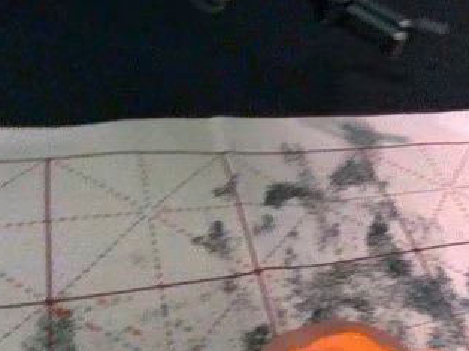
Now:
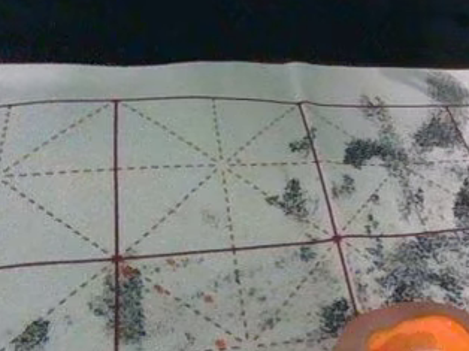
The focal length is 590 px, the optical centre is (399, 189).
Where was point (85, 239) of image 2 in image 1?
[19, 286]
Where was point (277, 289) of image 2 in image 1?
[202, 319]
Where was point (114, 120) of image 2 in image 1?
[46, 177]
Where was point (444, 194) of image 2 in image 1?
[358, 227]
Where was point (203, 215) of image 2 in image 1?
[132, 258]
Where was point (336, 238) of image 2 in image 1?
[257, 271]
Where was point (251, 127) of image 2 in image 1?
[177, 177]
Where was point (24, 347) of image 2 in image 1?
out of view
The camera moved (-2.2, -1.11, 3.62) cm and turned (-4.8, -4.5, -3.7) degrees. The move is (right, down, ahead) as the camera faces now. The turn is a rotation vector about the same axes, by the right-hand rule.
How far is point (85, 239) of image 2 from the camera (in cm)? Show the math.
Match in image 1: (19, 286)
Lens distortion: too large to triangulate
Estimated depth: about 25.3 cm
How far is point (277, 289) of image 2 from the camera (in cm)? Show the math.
Match in image 1: (202, 319)
Lens distortion: small
Without the rotation = (202, 319) rotated by (4.8, 4.5, 3.7) degrees = (249, 255)
Parallax in y = 255 - 289 = -34 px
Pixels from centre = 255 - 189 = 66 px
Depth = (focal length * move down - pixels from centre * move ahead) / parallax = (590 * (-1.11) - 66 * 3.62) / (-34) = (-654.9 - 238.92) / (-34) = -893.82 / (-34) = 26.3 cm
